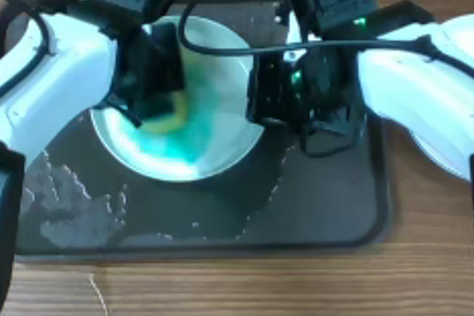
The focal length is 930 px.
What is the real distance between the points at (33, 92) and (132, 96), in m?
0.292
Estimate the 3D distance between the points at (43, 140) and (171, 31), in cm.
29.1
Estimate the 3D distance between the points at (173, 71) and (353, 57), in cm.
22.5
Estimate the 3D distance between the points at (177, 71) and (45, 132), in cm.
28.0
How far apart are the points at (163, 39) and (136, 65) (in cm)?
14.8
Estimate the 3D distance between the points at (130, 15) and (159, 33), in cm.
17.6
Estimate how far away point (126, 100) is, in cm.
87.1
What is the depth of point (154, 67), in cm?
86.2
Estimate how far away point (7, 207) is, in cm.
51.1
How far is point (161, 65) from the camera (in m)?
0.862
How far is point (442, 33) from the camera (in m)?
0.654
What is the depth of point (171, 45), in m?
0.861
